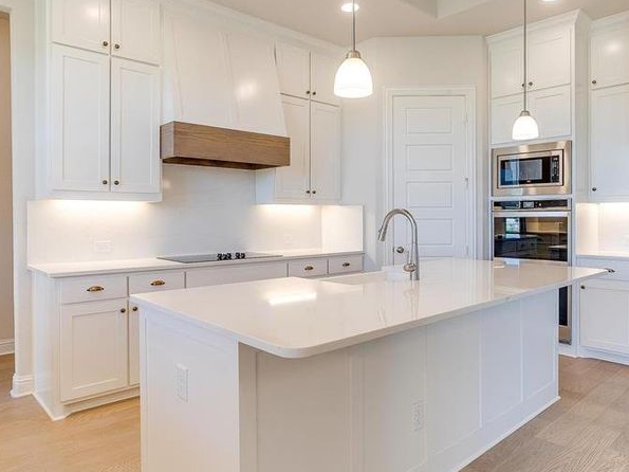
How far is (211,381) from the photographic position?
1593 mm

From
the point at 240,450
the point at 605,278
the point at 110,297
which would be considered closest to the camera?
the point at 240,450

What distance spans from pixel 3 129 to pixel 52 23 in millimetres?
1617

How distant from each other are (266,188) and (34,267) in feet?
6.12

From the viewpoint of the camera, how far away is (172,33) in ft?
11.6

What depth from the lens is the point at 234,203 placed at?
14.0 feet

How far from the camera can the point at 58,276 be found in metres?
2.86

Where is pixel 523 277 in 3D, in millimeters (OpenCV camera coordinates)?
(1084, 215, 2437)

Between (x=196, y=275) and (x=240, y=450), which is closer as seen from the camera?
(x=240, y=450)

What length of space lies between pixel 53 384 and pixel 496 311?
2556 millimetres

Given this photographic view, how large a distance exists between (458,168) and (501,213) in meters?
0.56

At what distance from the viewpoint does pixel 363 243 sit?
4.56 m

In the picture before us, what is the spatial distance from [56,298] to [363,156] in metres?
2.80

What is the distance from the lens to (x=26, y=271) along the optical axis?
3258 mm

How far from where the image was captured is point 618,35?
384 centimetres

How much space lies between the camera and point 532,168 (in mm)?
4105

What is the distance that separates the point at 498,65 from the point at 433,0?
0.88m

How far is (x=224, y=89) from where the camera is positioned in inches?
148

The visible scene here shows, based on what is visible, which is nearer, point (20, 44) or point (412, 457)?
point (412, 457)

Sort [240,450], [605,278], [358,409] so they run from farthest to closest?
1. [605,278]
2. [358,409]
3. [240,450]

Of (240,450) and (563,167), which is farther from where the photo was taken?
(563,167)

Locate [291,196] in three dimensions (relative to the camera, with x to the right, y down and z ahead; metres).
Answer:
(-0.20, -0.36, 4.28)

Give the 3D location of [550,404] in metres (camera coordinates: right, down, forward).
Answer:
(1.46, 1.04, 2.93)
